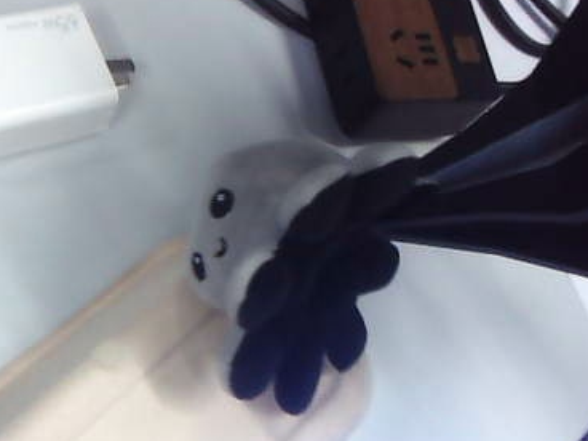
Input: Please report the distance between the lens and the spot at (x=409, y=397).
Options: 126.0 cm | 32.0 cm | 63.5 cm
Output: 32.0 cm
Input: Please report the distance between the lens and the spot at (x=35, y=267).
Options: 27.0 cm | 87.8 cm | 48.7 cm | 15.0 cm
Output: 27.0 cm
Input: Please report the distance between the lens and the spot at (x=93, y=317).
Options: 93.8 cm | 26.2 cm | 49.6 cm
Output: 26.2 cm
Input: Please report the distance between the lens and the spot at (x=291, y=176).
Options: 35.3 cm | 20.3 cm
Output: 20.3 cm
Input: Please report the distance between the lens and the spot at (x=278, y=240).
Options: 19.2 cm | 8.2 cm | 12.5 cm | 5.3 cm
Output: 19.2 cm
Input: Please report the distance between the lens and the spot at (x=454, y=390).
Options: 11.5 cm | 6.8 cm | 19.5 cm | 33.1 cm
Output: 33.1 cm
